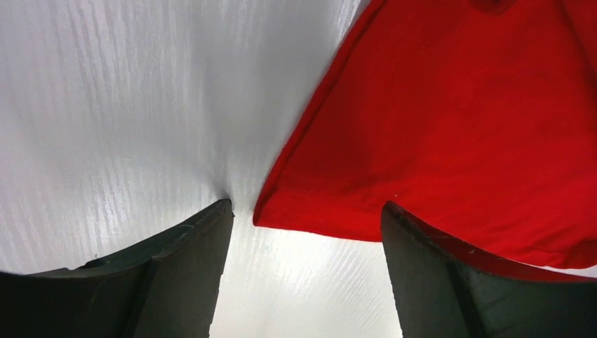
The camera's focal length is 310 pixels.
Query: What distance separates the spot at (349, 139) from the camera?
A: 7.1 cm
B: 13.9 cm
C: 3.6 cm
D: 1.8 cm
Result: B
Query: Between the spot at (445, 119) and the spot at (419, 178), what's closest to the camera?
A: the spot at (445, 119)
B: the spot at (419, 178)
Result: A
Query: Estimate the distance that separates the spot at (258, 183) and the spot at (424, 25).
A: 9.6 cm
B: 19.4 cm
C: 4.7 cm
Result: A
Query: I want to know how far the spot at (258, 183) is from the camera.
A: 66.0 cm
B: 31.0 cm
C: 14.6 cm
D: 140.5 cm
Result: C
